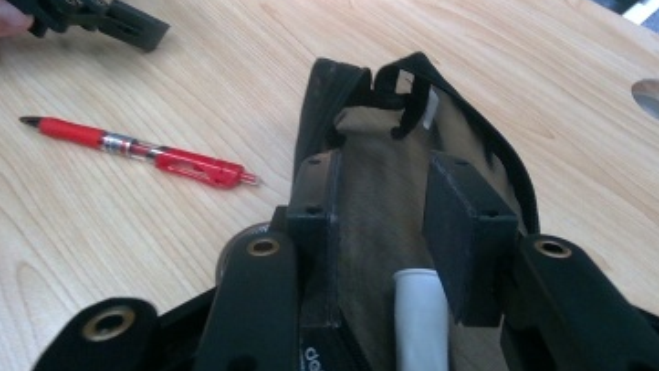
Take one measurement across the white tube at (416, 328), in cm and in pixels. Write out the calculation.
Actual span ≈ 2.4 cm
Endpoints: (394, 329), (447, 327)
Span in pixels = √((447 − 394)² + (329 − 327)²) = 53 px
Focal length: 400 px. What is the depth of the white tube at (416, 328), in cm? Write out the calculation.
Distance from the camera = focal length × actual span / span in pixels = 400 × 2.4 / 53 = 18.1 cm
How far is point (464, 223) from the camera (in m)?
0.078
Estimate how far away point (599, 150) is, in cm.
26.7
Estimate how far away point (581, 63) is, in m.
0.320
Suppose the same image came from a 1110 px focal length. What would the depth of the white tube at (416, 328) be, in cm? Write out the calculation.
Distance from the camera = focal length × actual span / span in pixels = 1110 × 2.4 / 53 = 50.3 cm
